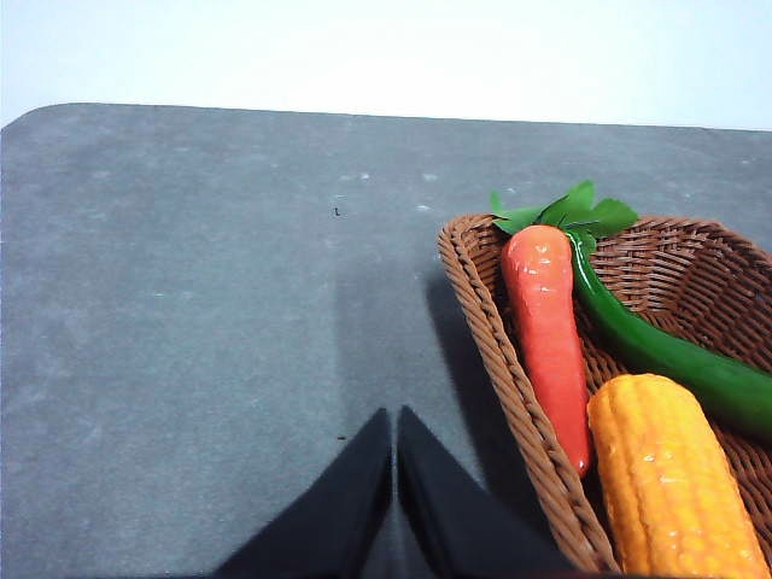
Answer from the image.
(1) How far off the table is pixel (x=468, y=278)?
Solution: It's 6.4 centimetres up.
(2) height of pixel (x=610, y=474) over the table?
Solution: Its height is 4.5 centimetres.
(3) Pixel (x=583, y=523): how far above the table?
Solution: It's 6.4 centimetres up.
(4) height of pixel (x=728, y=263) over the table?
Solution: It's 5.2 centimetres up.
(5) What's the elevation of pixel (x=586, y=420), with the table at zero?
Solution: Its height is 3.7 centimetres.
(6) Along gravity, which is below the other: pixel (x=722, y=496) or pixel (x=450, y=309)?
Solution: Pixel (x=450, y=309) is lower.
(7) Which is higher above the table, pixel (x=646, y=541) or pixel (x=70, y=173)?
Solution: Pixel (x=646, y=541) is higher.
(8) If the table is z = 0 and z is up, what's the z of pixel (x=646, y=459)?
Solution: Its height is 5.8 centimetres.
